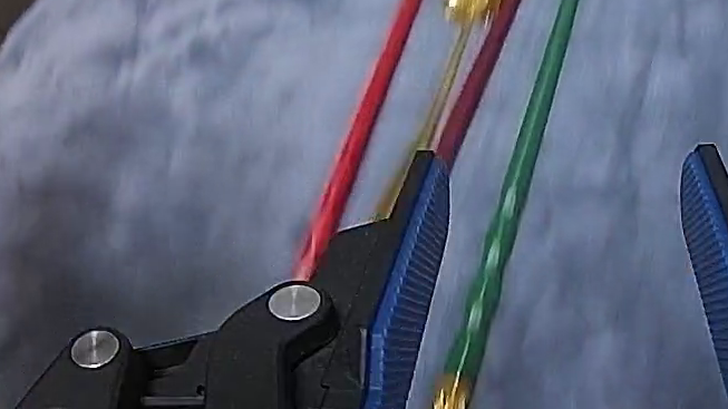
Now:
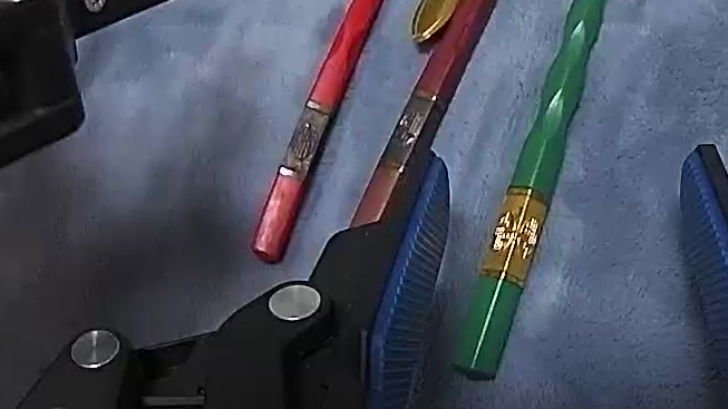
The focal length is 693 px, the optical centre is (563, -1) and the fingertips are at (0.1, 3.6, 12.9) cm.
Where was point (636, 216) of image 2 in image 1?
[539, 397]
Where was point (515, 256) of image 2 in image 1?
out of view
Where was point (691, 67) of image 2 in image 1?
[585, 278]
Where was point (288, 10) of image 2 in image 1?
[265, 215]
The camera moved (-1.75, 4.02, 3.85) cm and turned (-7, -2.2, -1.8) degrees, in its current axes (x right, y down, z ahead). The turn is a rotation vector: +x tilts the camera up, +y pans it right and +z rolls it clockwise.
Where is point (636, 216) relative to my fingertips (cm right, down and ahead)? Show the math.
Match in image 1: (539, 397)
Lens distortion: too large to triangulate
Estimated depth ≈ 13.4 cm
Right of the camera ≈ 1.5 cm
Down from the camera ≈ 4.4 cm
Offset = (right, down, depth) − fingertips = (1.5, 4.4, 13.4) − (0.1, 3.6, 12.9) = (1.4, 0.8, 0.5) cm
Would closing now pinch that exact spot? yes
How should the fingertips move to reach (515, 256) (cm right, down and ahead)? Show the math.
Match in image 1: out of view, so can't triangulate
Estimated depth ≈ 12.9 cm
Right of the camera ≈ -0.9 cm
Down from the camera ≈ 5.1 cm
Offset = (right, down, depth) − fingertips = (-0.9, 5.1, 12.9) − (0.1, 3.6, 12.9) = (-1.0, 1.5, 0.0) cm
Would closing now pinch that exact spot? maybe
